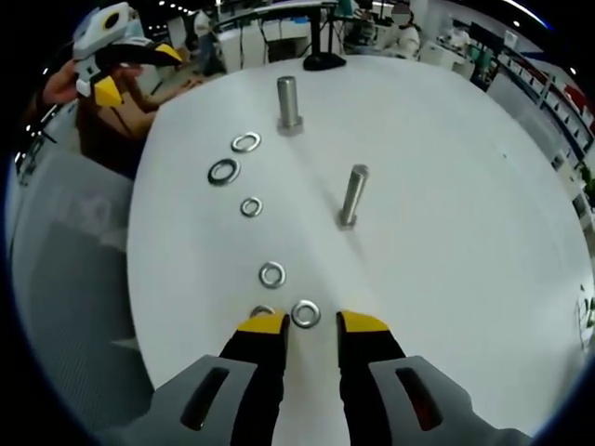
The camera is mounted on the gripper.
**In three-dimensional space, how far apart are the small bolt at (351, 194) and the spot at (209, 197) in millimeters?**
133

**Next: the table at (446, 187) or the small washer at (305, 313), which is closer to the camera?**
small washer

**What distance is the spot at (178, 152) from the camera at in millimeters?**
212

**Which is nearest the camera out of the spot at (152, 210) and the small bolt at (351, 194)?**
small bolt at (351, 194)

